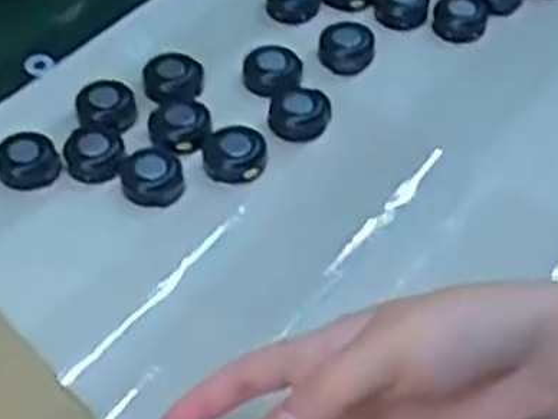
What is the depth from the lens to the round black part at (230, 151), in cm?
50.8
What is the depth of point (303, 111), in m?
0.521
